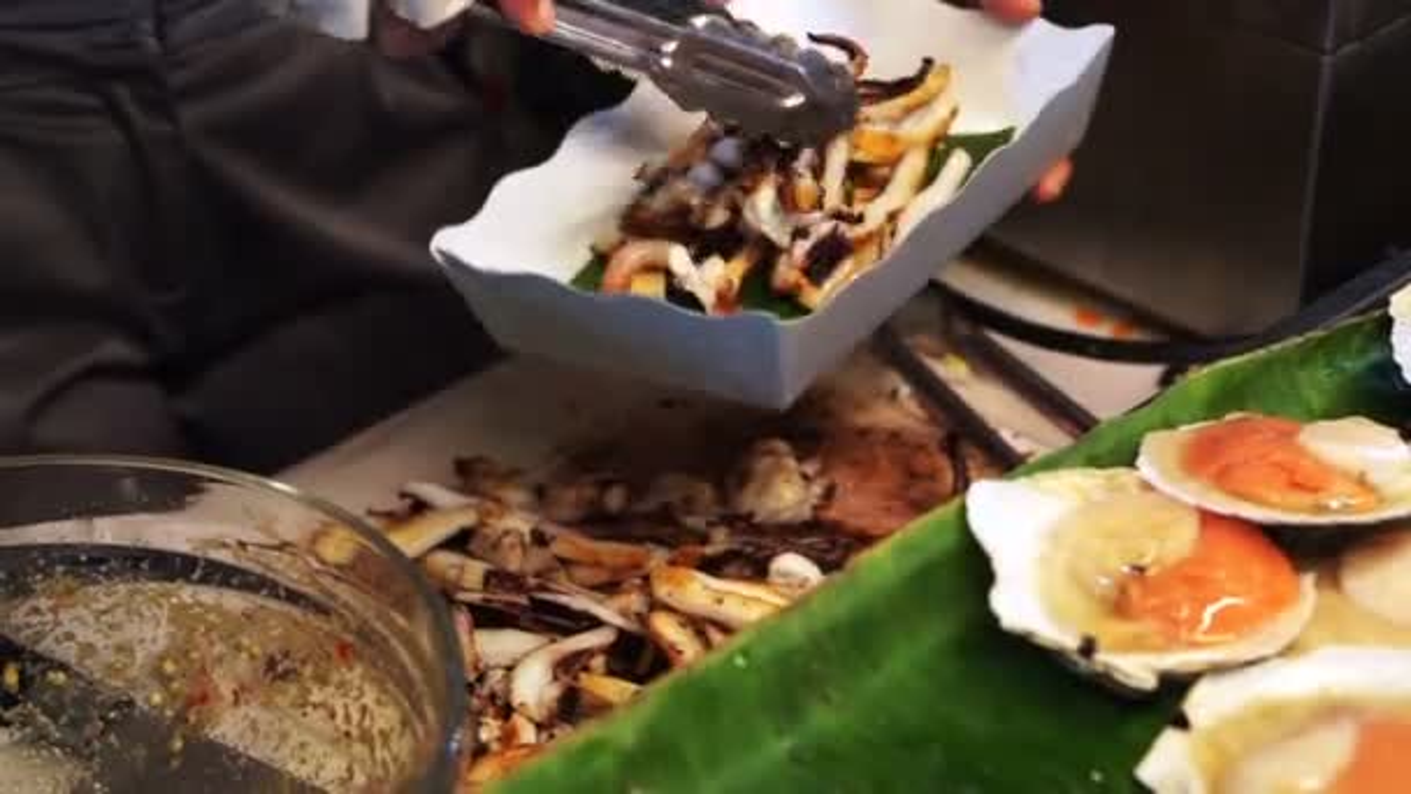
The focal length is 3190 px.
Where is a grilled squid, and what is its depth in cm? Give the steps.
Position in the image: (544, 679)
Opposite edges: (516, 709), (611, 628)
Apparent size = √((611 - 516)² + (709 - 628)²) = 125 px
Real size ≈ 3.7 cm
Distance from the camera = focal length × real size / apparent size = 3190 × 3.7 / 125 = 94.4 cm
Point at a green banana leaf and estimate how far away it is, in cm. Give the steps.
Position in the image: (760, 277)
Opposite edges: (574, 286), (1010, 138)
Apparent size = √((1010 - 574)² + (286 - 138)²) = 460 px
Real size ≈ 14.1 cm
Distance from the camera = focal length × real size / apparent size = 3190 × 14.1 / 460 = 97.8 cm
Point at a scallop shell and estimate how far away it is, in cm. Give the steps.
Position in the image: (1022, 562)
Opposite edges: (966, 507), (1254, 660)
Apparent size = √((1254 - 966)² + (660 - 507)²) = 326 px
Real size ≈ 8.6 cm
Distance from the camera = focal length × real size / apparent size = 3190 × 8.6 / 326 = 84.2 cm
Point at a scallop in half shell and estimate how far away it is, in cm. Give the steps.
Position in the image: (1133, 576)
Opposite edges: (971, 530), (1300, 623)
Apparent size = √((1300 - 971)² + (623 - 530)²) = 342 px
Real size ≈ 9.0 cm
Distance from the camera = focal length × real size / apparent size = 3190 × 9.0 / 342 = 83.9 cm
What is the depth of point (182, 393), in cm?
108.9
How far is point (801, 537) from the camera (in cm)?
100.1
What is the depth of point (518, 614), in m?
0.974
